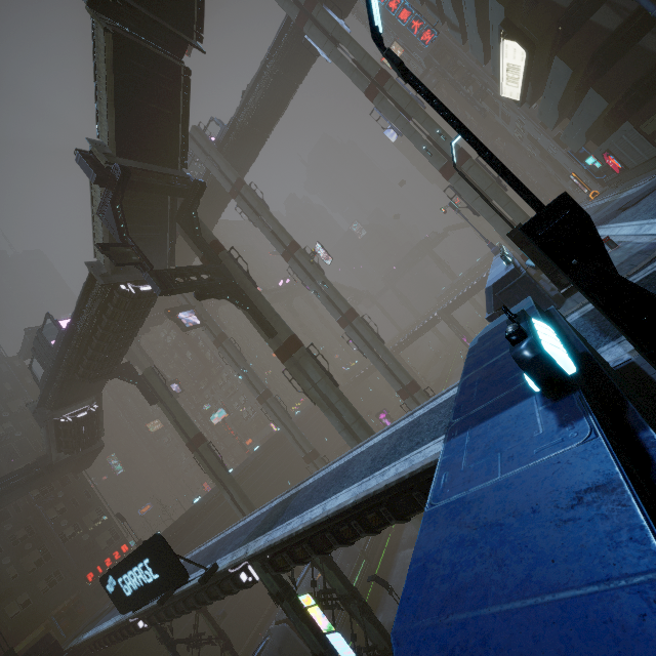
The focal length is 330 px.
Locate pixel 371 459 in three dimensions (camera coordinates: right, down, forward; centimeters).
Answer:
(154, 467, 1162)

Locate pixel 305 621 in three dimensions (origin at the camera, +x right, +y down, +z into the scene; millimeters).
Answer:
(-935, 12457, 13914)

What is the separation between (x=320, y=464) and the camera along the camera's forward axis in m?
38.3

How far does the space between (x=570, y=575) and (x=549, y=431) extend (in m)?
0.99

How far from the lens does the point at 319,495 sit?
12.5 metres

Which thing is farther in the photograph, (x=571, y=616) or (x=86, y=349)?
(x=86, y=349)

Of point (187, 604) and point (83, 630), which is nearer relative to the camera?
point (187, 604)

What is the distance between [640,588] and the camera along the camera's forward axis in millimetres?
1019

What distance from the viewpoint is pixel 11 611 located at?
31.9 meters

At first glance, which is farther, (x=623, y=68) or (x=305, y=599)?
(x=623, y=68)

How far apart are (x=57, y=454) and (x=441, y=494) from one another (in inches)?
1699

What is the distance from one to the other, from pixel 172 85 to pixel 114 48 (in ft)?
11.5

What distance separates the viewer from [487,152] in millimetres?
4039

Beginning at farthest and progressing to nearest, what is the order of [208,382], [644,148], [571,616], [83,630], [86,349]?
[208,382] > [83,630] > [86,349] > [644,148] > [571,616]

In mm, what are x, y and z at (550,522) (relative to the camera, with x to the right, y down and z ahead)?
(990, 863, 1457)

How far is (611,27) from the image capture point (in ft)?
62.6

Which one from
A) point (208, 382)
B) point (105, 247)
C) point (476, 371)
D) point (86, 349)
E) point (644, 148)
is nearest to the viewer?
point (476, 371)

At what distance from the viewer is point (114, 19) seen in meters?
16.7

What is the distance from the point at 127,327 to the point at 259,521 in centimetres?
1767

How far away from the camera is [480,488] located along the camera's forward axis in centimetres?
203

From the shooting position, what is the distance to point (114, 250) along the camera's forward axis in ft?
57.3

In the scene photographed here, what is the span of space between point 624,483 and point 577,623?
610 millimetres

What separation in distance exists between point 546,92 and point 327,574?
1419 inches
